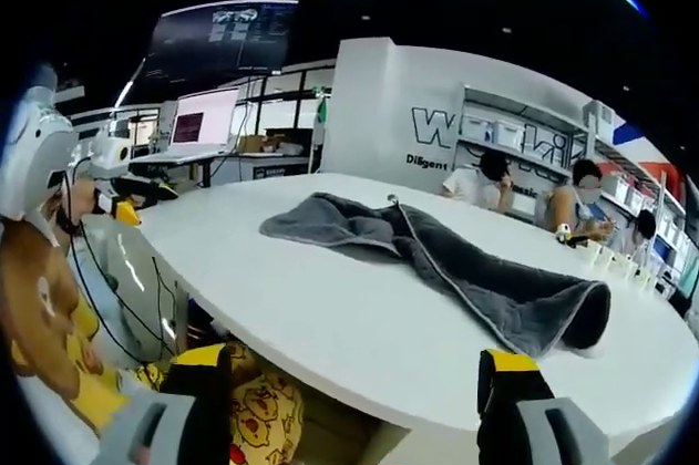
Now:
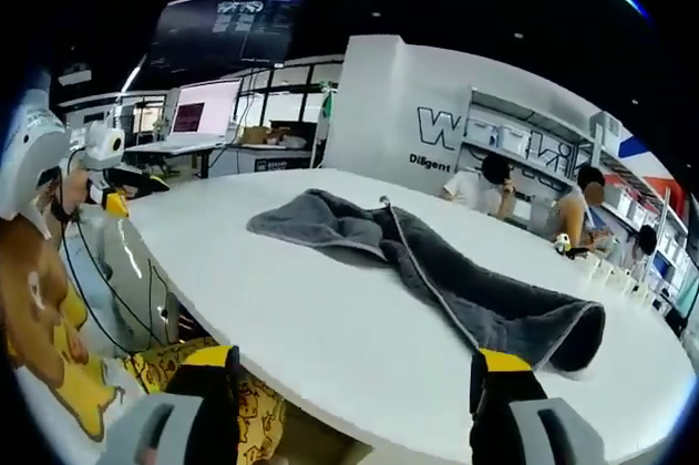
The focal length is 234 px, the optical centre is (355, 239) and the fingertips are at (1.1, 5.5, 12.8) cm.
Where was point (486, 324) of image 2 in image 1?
[500, 308]
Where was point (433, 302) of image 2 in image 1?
[449, 292]
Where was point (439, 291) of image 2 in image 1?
[453, 281]
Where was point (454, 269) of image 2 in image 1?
[466, 259]
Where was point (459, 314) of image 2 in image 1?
[474, 301]
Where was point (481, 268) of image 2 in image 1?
[490, 256]
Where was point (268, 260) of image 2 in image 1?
[285, 261]
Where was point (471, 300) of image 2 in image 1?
[484, 287]
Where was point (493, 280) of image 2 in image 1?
[502, 267]
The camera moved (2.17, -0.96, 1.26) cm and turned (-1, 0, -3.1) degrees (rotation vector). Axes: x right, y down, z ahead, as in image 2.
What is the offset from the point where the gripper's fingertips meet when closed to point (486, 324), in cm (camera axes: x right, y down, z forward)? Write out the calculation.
In image 1: (500, 308)
Lens distortion: noticeable, but triangulation still works here
Corrected for the turn = (500, 308) rotated by (1, 0, 3.1) degrees = (495, 311)
Shift in y = 311 - 324 = -13 px
Pixels from centre = 311 - 239 = 72 px
Depth = (focal length × move down - pixels from centre × move ahead) / shift = (234 × (-0.96) - 72 × 1.26) / (-13) = (-224.64 - 90.72) / (-13) = -315.36 / (-13) = 24.3 cm
Right of the camera ≈ 16.2 cm
Down from the camera ≈ 10.5 cm
Offset = (right, down, depth) - fingertips = (16.2, 10.5, 24.3) - (1.1, 5.5, 12.8) = (15.1, 5.0, 11.5) cm
Would the fingertips close on that exact spot? no
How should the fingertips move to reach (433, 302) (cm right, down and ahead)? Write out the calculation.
In image 1: (449, 292)
Lens distortion: small
Corrected for the turn = (449, 292) rotated by (1, 0, 3.1) degrees = (446, 293)
Shift in x = 446 - 433 = 13 px
Pixels from centre = 446 - 355 = 91 px
Depth = (focal length × move right - pixels from centre × move ahead) / shift = (234 × 2.17 - 91 × 1.26) / 13 = (507.78 - 114.66) / 13 = 393.12 / 13 = 30.2 cm
Right of the camera ≈ 10.8 cm
Down from the camera ≈ 8.8 cm
Offset = (right, down, depth) - fingertips = (10.8, 8.8, 30.2) - (1.1, 5.5, 12.8) = (9.7, 3.3, 17.4) cm
Would the fingertips close on that exact spot? no
